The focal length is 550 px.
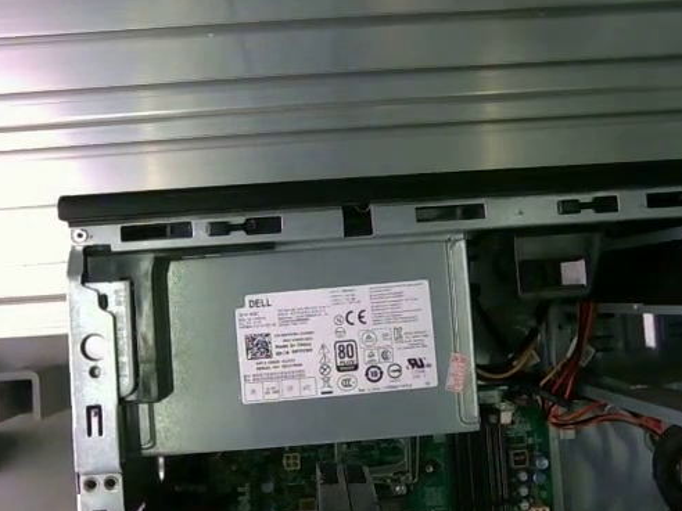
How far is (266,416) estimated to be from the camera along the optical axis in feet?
0.689

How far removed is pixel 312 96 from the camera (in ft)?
1.268

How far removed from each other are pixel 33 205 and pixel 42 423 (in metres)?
0.147

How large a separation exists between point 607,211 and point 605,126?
0.215 metres

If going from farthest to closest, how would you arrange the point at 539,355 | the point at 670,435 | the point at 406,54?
the point at 406,54
the point at 539,355
the point at 670,435

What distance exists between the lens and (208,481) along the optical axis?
0.337 m

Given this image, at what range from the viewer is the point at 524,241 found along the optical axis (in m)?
0.228

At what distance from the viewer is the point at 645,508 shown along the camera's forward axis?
0.374m

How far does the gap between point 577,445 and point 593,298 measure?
0.111 metres

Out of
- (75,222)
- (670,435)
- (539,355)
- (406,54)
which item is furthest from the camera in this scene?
(406,54)

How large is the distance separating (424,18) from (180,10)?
17.2cm

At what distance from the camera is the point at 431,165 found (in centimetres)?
39.0

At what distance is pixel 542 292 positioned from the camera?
22.8 cm

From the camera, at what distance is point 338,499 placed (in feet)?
0.416

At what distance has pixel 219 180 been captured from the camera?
375 mm

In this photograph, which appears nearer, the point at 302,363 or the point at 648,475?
the point at 302,363

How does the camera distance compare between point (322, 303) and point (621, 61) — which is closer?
point (322, 303)

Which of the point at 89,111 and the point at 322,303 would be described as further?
the point at 89,111

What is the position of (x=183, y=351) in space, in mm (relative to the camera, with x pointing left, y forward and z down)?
(61, 208, 37)

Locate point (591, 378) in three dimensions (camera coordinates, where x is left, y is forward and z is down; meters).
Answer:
(-0.155, 0.347, 0.077)

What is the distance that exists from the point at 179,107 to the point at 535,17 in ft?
0.857

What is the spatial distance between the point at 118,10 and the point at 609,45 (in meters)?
0.349

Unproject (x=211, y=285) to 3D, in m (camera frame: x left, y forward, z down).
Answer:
(0.051, 0.211, 0.012)
